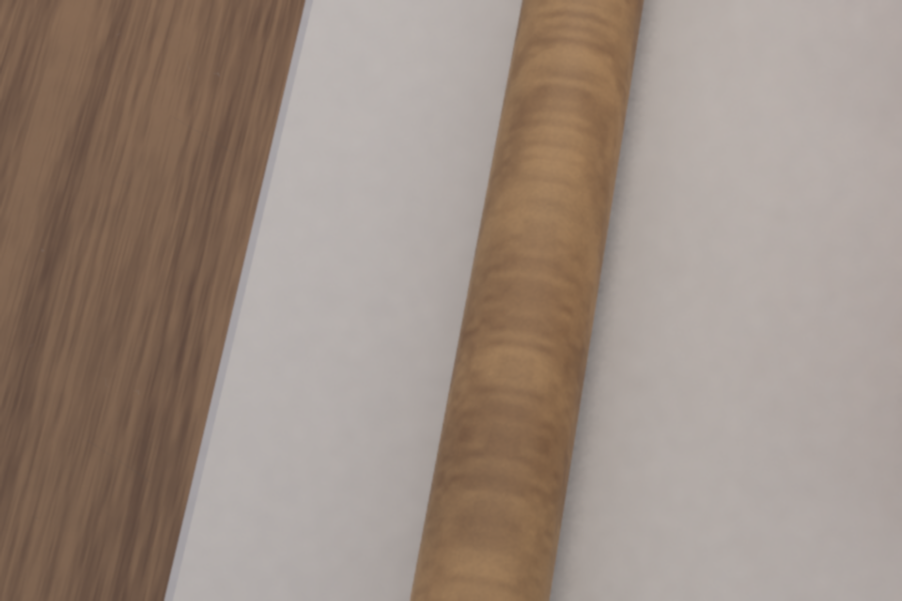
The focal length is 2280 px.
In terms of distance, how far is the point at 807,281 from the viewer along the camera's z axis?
0.459 meters

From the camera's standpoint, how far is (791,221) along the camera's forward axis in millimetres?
465

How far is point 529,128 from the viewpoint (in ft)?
1.469

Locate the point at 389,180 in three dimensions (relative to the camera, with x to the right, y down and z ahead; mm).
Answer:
(-13, -25, 471)

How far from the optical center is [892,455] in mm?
441

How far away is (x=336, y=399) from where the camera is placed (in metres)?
0.448

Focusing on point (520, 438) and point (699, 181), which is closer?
point (520, 438)

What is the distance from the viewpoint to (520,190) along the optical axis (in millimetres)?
441

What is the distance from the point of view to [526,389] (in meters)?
0.420

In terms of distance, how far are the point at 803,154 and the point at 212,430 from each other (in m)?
0.135

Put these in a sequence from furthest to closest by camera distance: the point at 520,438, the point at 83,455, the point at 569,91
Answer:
1. the point at 83,455
2. the point at 569,91
3. the point at 520,438

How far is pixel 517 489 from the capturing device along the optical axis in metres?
0.412

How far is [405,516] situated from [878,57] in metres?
0.144

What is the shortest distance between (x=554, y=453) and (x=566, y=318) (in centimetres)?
2.7

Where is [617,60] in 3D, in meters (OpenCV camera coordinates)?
(0.034, -0.048, 0.458)

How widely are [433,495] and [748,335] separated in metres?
0.077

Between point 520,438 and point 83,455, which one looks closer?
point 520,438

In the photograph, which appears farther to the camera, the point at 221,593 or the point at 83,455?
the point at 83,455

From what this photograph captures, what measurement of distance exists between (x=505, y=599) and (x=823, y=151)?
0.128 meters

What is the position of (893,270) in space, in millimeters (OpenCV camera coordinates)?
(89, -6, 460)

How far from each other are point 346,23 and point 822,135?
0.104 meters

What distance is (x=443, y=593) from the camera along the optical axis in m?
0.404

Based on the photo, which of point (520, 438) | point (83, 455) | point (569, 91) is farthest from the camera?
point (83, 455)
